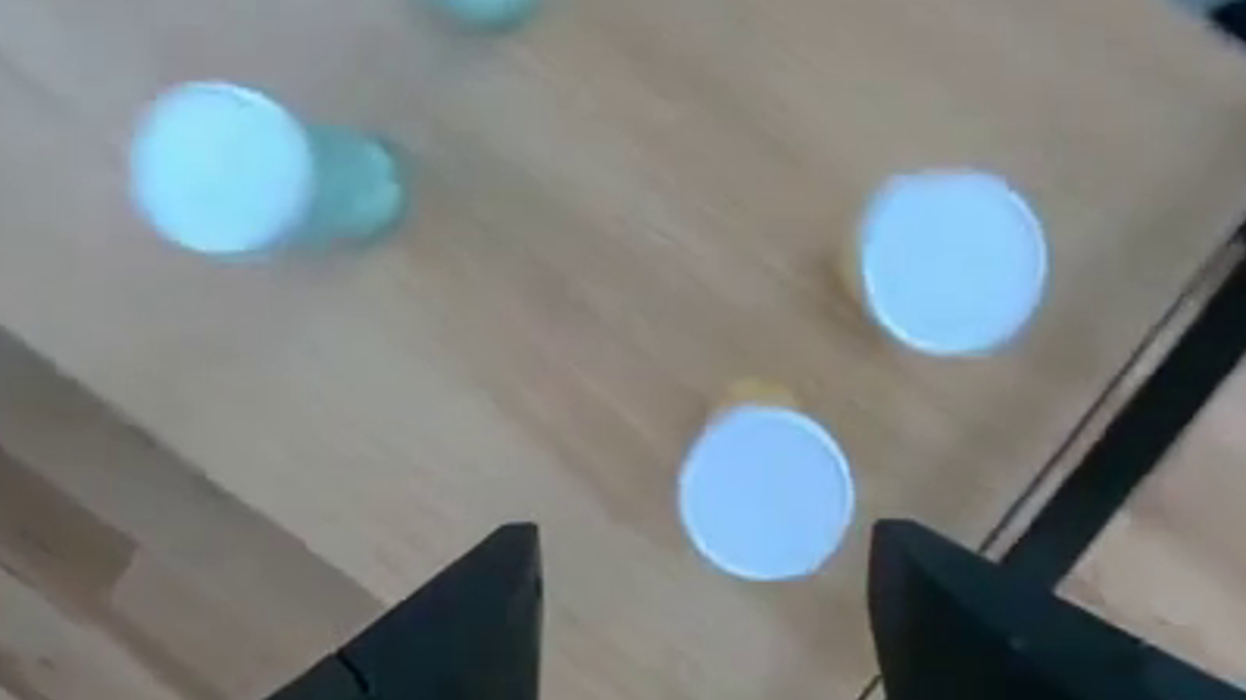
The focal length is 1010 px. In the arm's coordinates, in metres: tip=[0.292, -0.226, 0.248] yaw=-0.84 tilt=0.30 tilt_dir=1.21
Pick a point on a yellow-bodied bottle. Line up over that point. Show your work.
Yellow-bodied bottle: pixel (769, 492)
Where the gripper would land: (739, 483)
Offset right in the image: about 0.005 m
Offset up in the image: about 0.000 m
Image right, in the arm's axes = (cos(yaw), sin(yaw)) = (cos(-0.84), sin(-0.84)) = (0.667, -0.745)
Image up, in the arm's axes = (-sin(yaw), cos(yaw)) = (0.745, 0.667)
Move = offset right * image right + offset up * image up = 0.005 * (0.667, -0.745) + 0.000 * (0.745, 0.667) = (0.003, -0.004) m
New position = tip + move = (0.292, -0.226) + (0.003, -0.004) = (0.295, -0.230) m
Length of the move = sqrt(0.003^2 + (-0.004)^2) = 0.005 m
Lined up to begin with (within 0.02 m)? 0.005 < 0.02, so yes
